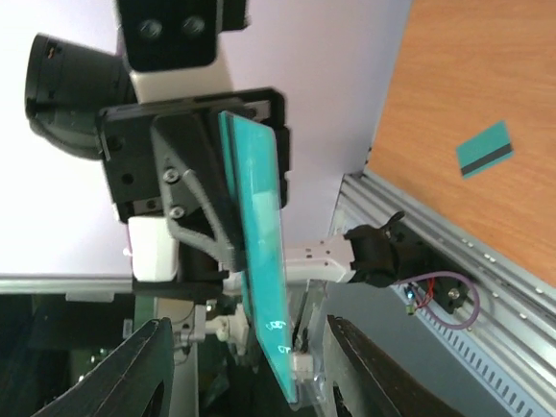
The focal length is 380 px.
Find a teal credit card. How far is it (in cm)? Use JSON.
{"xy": [491, 147], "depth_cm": 51.5}
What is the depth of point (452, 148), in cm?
58.1
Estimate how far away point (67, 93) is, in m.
0.236
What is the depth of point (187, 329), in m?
1.035
